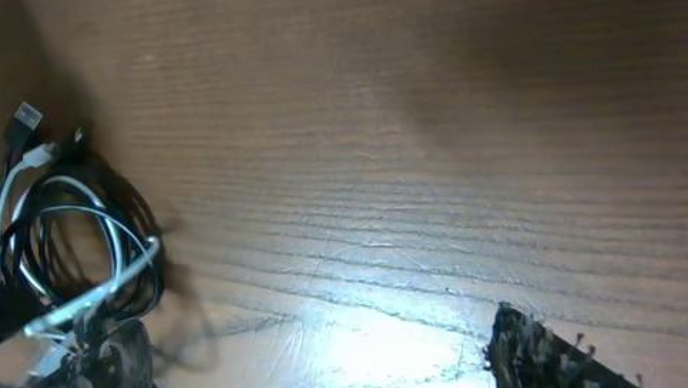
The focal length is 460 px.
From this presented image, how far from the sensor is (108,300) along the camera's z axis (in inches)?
9.39

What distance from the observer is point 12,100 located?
10.01 inches

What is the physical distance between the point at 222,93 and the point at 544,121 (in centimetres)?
13.8

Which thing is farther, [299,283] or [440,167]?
[299,283]

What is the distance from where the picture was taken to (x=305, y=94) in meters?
0.203

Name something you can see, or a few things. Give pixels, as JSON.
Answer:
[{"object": "cables", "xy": [73, 236]}]

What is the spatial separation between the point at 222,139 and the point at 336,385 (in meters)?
0.126

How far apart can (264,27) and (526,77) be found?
0.112 m

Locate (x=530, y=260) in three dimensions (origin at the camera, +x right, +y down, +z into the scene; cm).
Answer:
(7.2, 2.6, 18.3)

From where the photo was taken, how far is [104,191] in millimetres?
240

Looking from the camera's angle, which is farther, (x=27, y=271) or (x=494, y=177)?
(x=27, y=271)

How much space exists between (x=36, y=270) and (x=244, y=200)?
141 millimetres

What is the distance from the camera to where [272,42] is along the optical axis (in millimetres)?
205

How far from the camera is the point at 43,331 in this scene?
0.255 meters

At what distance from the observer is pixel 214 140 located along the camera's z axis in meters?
0.218

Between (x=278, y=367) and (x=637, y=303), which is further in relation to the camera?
(x=278, y=367)

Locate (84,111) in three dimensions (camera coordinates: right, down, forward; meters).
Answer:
(-0.140, -0.044, 0.239)

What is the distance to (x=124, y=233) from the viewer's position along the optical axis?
8.99 inches
